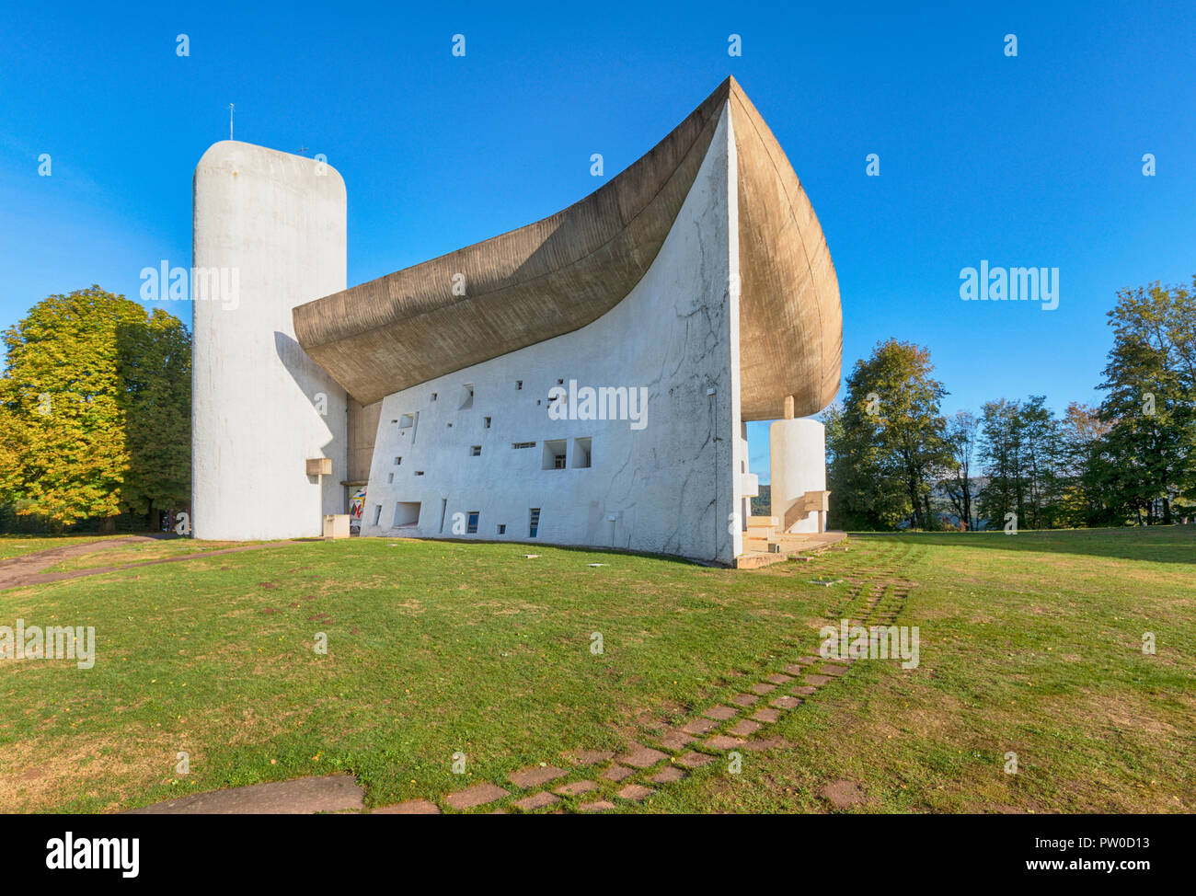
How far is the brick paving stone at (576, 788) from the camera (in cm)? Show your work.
Opposite edges: (555, 793), (594, 782)
Real span: about 25.3 cm
Span in the image = sqrt((594 - 555)^2 + (793 - 782)^2) = 41 px
Focal length: about 550 px
Depth = focal length * real span / span in the image = 550 * 25.3 / 41 = 339.4 cm
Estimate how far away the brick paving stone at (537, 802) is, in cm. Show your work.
Opposite edges: (518, 807), (556, 795)
Real span: about 24.3 cm
Span in the image = sqrt((556 - 518)^2 + (807 - 795)^2) = 40 px
Depth = focal length * real span / span in the image = 550 * 24.3 / 40 = 334.1 cm
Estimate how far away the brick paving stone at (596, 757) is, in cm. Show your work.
Opposite edges: (573, 757), (613, 756)
Real span: about 27.9 cm
Span in the image = sqrt((613 - 573)^2 + (757 - 756)^2) = 40 px
Depth = focal length * real span / span in the image = 550 * 27.9 / 40 = 383.6 cm
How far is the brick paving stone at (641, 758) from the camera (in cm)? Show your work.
Opposite edges: (619, 761), (668, 757)
Real span: about 34.2 cm
Span in the image = sqrt((668 - 619)^2 + (761 - 757)^2) = 49 px
Depth = focal length * real span / span in the image = 550 * 34.2 / 49 = 383.9 cm
